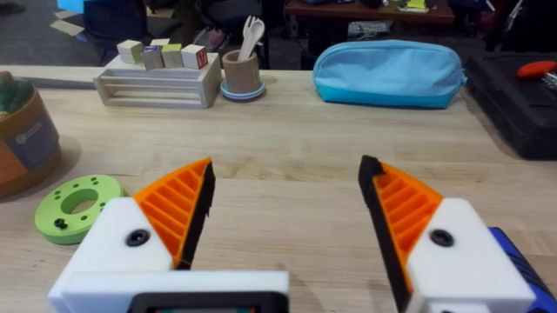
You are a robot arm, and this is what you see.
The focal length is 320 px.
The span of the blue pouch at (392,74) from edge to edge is 0.102 metres.
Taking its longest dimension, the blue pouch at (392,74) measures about 0.242 metres.
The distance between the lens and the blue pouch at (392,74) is 0.503 metres.
